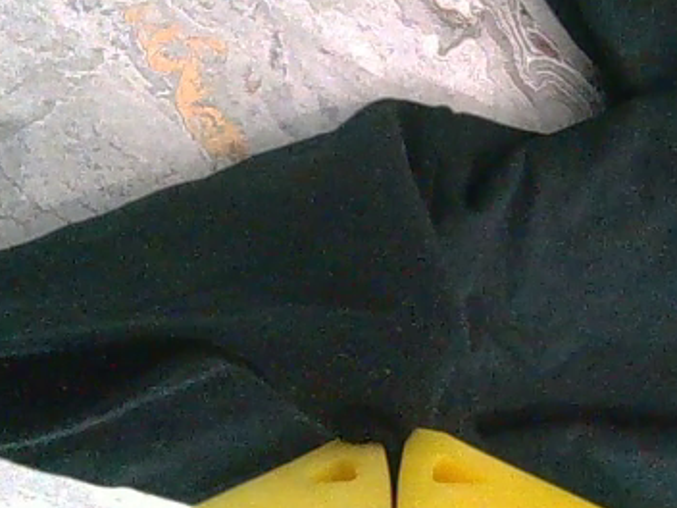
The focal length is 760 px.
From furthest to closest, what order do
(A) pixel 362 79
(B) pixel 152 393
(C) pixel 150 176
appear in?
(A) pixel 362 79 > (C) pixel 150 176 > (B) pixel 152 393

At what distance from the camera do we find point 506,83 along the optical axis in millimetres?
244

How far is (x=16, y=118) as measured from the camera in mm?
182

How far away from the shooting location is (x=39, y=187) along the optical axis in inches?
7.34

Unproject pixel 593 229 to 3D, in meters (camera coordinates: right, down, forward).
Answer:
(0.082, -0.008, 0.240)

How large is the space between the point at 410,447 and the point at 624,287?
181 mm

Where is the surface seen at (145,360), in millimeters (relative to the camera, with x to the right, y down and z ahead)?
(-44, 24, 178)

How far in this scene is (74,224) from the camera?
18.7cm

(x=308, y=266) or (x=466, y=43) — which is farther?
(x=466, y=43)

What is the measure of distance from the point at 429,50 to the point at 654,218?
0.307 feet

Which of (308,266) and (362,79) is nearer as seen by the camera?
(308,266)

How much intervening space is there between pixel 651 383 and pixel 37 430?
193 mm

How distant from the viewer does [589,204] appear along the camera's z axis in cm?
23.9

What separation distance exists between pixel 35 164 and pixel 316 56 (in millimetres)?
80

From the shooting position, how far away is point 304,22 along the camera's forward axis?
211 mm

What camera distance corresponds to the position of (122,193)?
19.5 cm

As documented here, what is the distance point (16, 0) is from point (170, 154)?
0.169 ft

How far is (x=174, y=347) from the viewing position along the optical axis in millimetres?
179

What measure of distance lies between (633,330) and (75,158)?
0.598ft

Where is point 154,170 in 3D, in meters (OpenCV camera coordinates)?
(-0.048, -0.022, 0.198)

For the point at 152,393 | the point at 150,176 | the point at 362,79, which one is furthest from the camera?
the point at 362,79

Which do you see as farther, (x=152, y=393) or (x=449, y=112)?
(x=449, y=112)

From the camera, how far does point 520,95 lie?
24.7 centimetres
